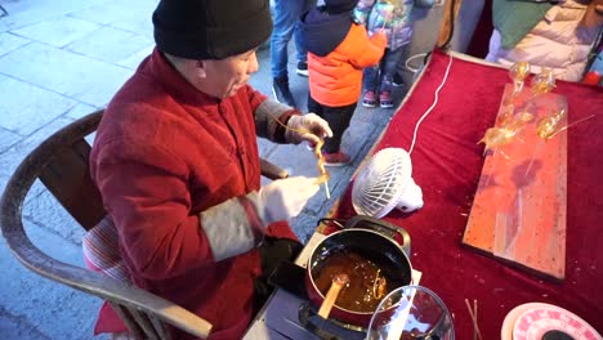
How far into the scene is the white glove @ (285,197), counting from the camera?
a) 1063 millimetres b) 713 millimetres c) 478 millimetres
a
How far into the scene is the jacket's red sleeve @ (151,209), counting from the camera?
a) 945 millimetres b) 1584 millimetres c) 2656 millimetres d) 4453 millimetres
a
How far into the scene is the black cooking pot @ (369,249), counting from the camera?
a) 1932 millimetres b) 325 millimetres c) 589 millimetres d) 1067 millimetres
d
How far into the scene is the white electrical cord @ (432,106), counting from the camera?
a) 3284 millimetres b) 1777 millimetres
b
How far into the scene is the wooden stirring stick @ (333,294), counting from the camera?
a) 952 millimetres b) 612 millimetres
a
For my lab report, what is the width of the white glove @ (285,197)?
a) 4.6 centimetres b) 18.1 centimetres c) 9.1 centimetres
c
